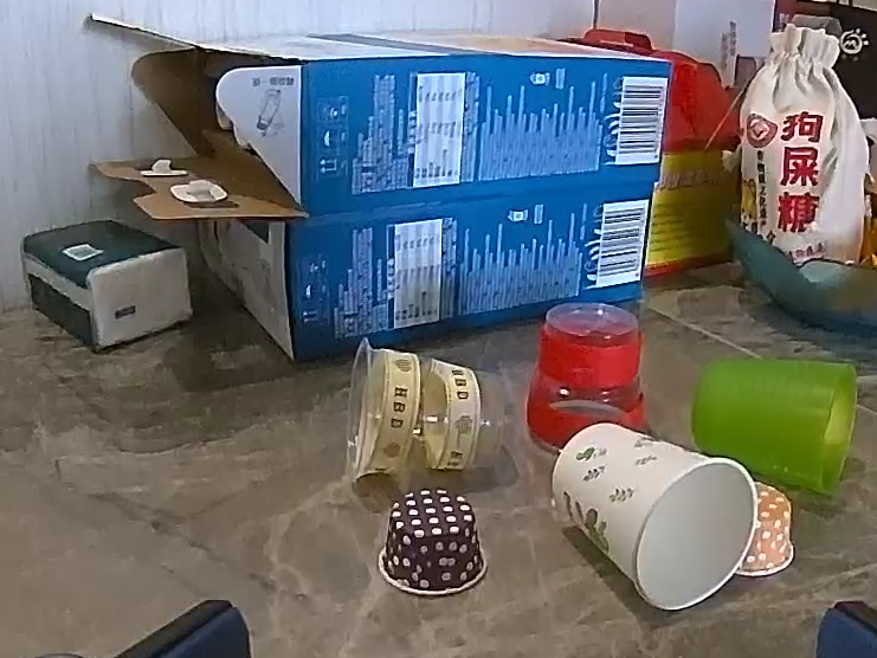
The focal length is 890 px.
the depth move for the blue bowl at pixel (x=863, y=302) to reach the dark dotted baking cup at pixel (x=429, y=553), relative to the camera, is closer
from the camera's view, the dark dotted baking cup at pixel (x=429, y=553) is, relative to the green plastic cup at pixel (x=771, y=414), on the left.
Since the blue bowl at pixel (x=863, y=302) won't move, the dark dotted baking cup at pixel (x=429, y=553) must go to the right in the image to meet it.
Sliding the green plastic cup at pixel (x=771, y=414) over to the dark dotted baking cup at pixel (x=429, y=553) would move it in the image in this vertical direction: down.
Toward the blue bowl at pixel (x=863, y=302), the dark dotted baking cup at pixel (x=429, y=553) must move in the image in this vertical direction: up.
